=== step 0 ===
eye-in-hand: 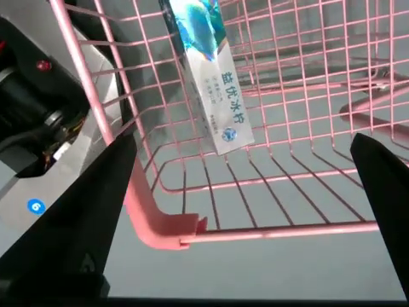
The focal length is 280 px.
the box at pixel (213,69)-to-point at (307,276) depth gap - 0.854 meters.
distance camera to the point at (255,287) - 1.159 meters.
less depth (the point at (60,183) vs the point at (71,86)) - The point at (71,86).
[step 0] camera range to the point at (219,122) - 0.264 meters.
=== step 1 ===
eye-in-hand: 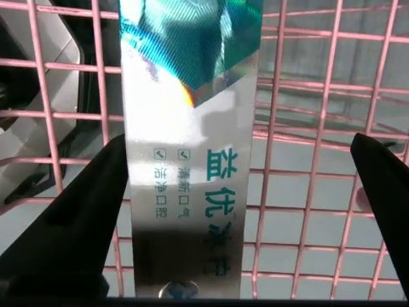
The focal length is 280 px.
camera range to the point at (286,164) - 0.757 meters.
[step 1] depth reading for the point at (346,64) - 0.671 meters.
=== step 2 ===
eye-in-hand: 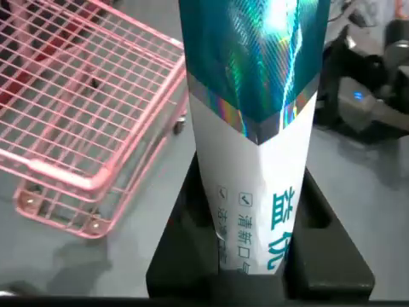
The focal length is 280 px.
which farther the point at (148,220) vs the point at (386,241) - The point at (386,241).
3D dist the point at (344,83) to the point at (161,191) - 0.941 meters.
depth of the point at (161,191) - 1.076 meters.
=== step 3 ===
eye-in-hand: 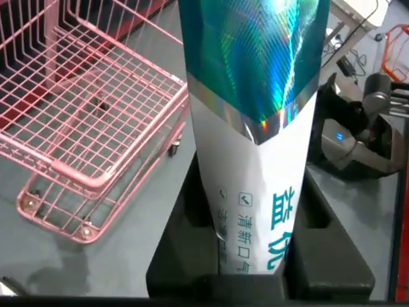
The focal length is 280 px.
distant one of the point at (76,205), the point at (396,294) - The point at (396,294).
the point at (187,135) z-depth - 1.323 meters.
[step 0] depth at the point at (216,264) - 1.131 meters.
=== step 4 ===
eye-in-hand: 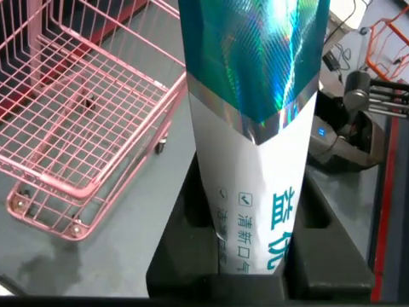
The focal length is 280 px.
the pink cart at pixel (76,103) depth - 1.213 meters.
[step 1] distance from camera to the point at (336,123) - 0.713 meters.
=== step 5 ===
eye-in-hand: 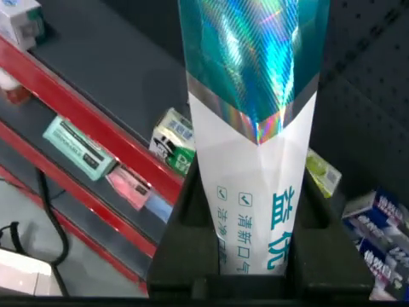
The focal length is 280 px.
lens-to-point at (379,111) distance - 0.454 meters.
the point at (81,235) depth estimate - 1.016 meters.
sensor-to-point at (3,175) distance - 1.050 meters.
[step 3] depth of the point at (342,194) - 1.521 meters.
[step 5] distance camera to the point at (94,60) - 0.374 meters.
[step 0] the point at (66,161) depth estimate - 0.766 meters.
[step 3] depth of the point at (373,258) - 1.438 meters.
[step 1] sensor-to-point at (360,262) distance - 0.805 meters.
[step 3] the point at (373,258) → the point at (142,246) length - 1.198 meters.
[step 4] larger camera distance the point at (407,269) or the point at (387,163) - The point at (387,163).
